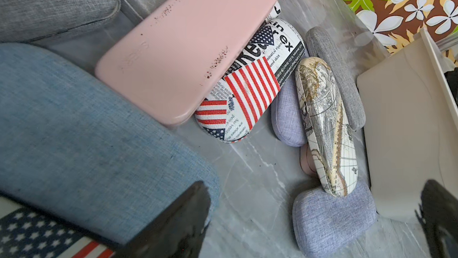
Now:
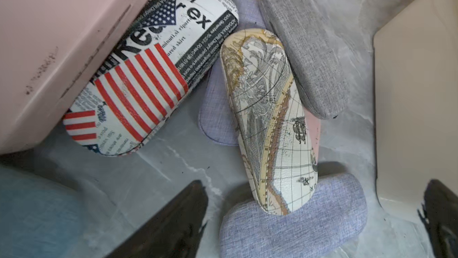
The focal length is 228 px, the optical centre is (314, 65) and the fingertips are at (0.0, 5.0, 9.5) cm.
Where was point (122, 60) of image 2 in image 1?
[243, 65]
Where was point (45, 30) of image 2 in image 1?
[219, 33]
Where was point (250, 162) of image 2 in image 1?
[324, 153]
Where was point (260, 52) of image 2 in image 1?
[326, 74]
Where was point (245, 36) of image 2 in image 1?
[315, 61]
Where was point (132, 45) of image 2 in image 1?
[248, 54]
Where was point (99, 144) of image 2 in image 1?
[226, 129]
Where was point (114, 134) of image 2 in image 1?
[238, 122]
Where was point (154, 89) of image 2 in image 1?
[263, 90]
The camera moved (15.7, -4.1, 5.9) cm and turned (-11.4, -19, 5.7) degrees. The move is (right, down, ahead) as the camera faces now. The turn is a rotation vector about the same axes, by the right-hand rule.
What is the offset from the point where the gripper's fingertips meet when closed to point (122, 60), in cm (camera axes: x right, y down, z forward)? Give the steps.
Same point in image 1: (243, 65)
Lens distortion: small
Without the rotation = (243, 65) rotated by (11.4, 19, -5.7) degrees = (318, 23)
Parallax in x = 318 - 122 = 196 px
Pixels from centre = 318 - 314 = 4 px
Depth = (focal length * move right - pixels from centre * move ahead) / parallax = (228 * 15.7 - 4 * 5.9) / 196 = (3579.6 - 23.6) / 196 = 3556 / 196 = 18.1 cm
Right of the camera = (x - centre x) * depth / focal length = (122 - 314) * 18.1 / 228 = -15.2 cm
Down from the camera = (y - centre y) * depth / focal length = (60 - 65) * 18.1 / 228 = -0.4 cm
Offset = (right, down, depth) - fingertips = (-15.2, -0.4, 18.1) - (0.0, 5.0, 9.5) = (-15.2, -5.4, 8.6) cm
Between the fingers? no
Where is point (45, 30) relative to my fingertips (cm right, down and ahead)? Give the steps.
Same point in image 1: (219, 33)
Lens distortion: small
Without the rotation = (219, 33) rotated by (11.4, 19, -5.7) degrees = (293, -5)
Parallax in x = 293 - 45 = 248 px
Pixels from centre = 293 - 314 = -21 px
Depth = (focal length * move right - pixels from centre * move ahead) / parallax = (228 * 15.7 - (-21) * 5.9) / 248 = (3579.6 - (-123.9)) / 248 = 3703.5 / 248 = 14.9 cm
Right of the camera: about -17.7 cm
Down from the camera: about -2.1 cm
Offset = (right, down, depth) - fingertips = (-17.7, -2.1, 14.9) - (0.0, 5.0, 9.5) = (-17.7, -7.1, 5.4) cm
Between the fingers? no
